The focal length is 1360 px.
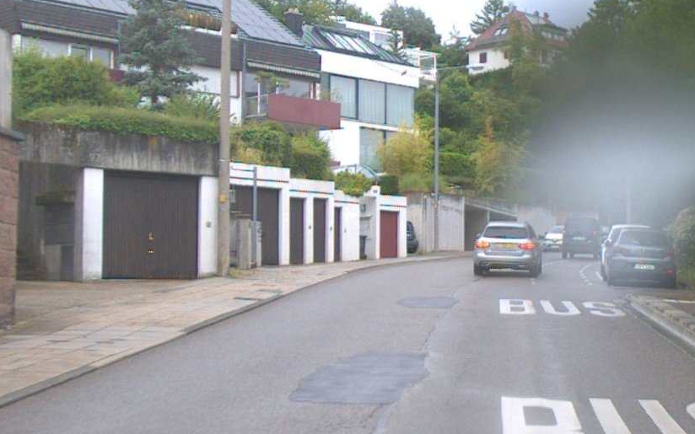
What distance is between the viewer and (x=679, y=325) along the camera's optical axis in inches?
774

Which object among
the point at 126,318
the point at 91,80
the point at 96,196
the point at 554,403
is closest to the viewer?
the point at 554,403

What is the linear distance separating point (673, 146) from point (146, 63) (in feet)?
93.2

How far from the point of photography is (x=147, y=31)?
55.7 metres

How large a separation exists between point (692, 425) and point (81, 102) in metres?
23.3

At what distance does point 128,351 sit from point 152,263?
54.3 feet

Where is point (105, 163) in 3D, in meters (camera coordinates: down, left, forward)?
(-1.14, 5.33, 31.06)

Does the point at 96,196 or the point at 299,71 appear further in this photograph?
the point at 299,71

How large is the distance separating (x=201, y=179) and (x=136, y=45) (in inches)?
974

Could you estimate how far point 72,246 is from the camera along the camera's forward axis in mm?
31046

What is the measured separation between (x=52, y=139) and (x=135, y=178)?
220cm

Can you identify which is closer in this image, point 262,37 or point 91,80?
point 91,80

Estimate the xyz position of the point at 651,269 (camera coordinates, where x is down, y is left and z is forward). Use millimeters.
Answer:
(1239, -7517, 33152)

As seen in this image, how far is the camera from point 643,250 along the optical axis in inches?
1305

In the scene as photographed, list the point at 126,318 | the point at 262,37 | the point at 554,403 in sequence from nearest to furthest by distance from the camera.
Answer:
the point at 554,403
the point at 126,318
the point at 262,37

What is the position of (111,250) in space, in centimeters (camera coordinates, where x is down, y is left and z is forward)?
(72, 523, 3130)

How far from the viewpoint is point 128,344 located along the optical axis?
53.4ft

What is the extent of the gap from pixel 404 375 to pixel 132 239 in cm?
1896

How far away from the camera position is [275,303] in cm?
2342

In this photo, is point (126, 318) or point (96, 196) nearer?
point (126, 318)

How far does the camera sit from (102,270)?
30.9 m

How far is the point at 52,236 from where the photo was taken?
31762 mm

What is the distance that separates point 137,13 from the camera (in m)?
55.9
